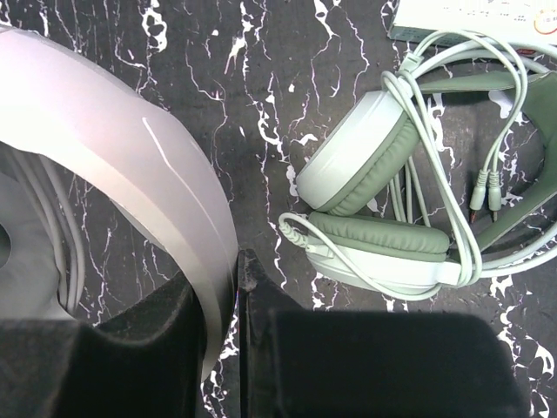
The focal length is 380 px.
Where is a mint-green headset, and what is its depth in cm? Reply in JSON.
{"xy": [394, 257], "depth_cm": 24.0}
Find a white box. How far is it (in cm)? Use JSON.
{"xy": [517, 19], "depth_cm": 26.2}
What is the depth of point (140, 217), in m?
0.092
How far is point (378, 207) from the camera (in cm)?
33.5
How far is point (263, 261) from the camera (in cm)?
36.9
